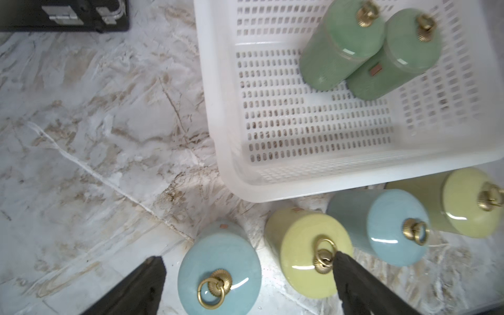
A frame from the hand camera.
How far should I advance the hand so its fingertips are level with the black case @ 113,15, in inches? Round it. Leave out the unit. 9
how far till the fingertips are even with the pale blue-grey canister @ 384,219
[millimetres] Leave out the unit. 80
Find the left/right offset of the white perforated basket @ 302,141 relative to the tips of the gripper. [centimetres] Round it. 8 right
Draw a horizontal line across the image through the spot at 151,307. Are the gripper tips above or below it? above
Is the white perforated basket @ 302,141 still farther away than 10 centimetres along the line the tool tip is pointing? yes
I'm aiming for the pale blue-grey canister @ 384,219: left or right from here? right
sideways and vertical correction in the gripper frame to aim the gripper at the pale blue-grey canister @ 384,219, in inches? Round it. 6 right, 2 down
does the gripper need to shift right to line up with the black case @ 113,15 no
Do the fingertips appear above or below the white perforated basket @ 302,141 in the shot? below
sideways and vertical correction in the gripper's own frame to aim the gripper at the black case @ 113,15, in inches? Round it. 7 left, 6 up
